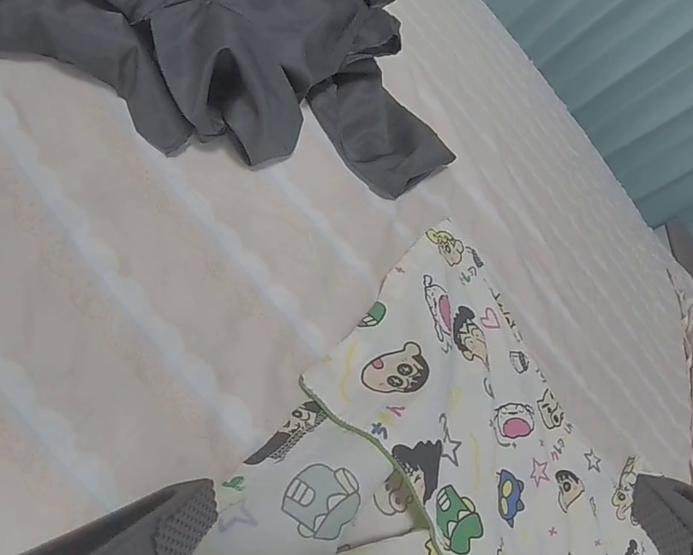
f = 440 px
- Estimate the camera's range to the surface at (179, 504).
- The surface at (179, 504) has a depth from the camera of 0.087 m.
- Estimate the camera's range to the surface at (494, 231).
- The surface at (494, 231) has a depth from the camera of 0.503 m.
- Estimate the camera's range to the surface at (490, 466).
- The surface at (490, 466) has a depth from the camera of 0.317 m.
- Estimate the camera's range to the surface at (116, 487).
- The surface at (116, 487) has a depth from the camera of 0.198 m.
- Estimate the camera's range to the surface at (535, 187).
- The surface at (535, 187) has a depth from the camera of 0.650 m.
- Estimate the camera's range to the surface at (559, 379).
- The surface at (559, 379) has a depth from the camera of 0.455 m.
